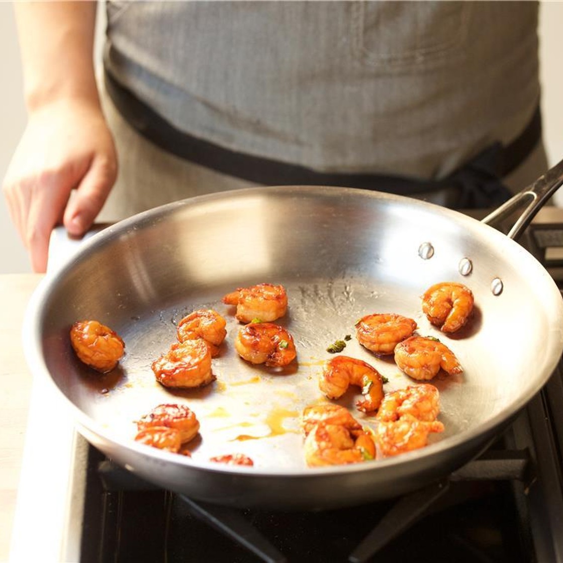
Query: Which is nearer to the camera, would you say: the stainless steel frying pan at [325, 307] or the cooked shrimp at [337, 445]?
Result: the cooked shrimp
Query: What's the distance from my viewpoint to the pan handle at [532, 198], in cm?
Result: 78.6 centimeters
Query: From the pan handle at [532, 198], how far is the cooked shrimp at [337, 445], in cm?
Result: 23.2 centimeters
